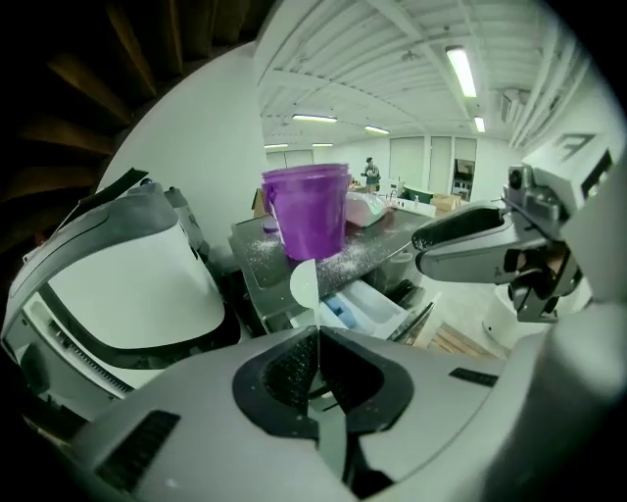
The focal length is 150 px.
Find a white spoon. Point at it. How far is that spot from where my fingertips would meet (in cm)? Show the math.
Where the fingertips would meet: pixel (325, 321), depth: about 11.0 cm
White spoon: pixel (304, 285), depth: about 13.4 cm
Ahead = object depth - fingertip depth = 13.4 - 11.0 = 2.4 cm
Right of the fingertips: about -1.8 cm
Down from the fingertips: about -2.3 cm
Total distance = sqrt(ahead^2 + right^2 + down^2) = sqrt(2.4^2 + (-1.8)^2 + (-2.3)^2) = 3.8 cm
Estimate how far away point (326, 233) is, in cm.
26.1
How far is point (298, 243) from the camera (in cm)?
26.8
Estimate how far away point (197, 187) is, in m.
1.076
